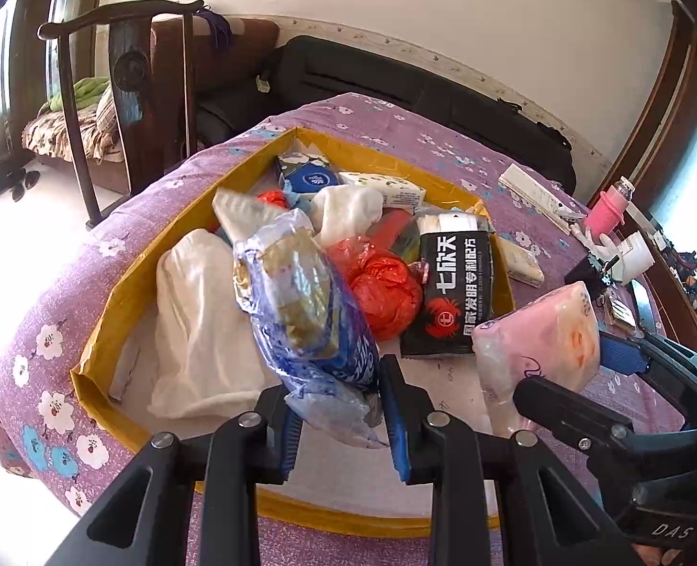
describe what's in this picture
A gripper holds a shiny blue and clear plastic package over a yellow-edged box of assorted items on a purple flowered cloth, with another gripper at the right holding a pinkish pack and a dark sofa behind.
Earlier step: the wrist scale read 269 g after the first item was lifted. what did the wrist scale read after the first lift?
269 g
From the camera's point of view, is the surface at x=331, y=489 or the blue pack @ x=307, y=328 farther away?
the surface at x=331, y=489
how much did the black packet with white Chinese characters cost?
can't tell from the photo
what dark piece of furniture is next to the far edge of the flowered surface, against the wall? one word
sofa
